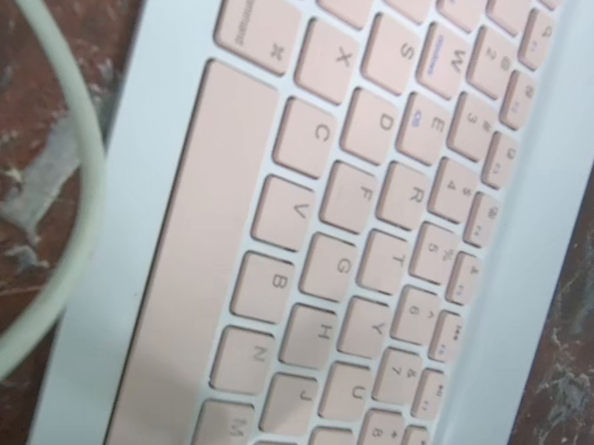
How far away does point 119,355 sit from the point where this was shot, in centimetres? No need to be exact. Maybe 9 centimetres.
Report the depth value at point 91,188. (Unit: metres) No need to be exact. Depth: 0.08 metres.
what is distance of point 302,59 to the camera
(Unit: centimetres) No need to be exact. Roughly 11 centimetres from the viewpoint.
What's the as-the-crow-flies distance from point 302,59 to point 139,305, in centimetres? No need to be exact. I'd say 6 centimetres.
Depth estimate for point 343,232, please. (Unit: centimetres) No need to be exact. It's 12 centimetres away.
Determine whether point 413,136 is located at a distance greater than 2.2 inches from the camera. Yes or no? Yes.
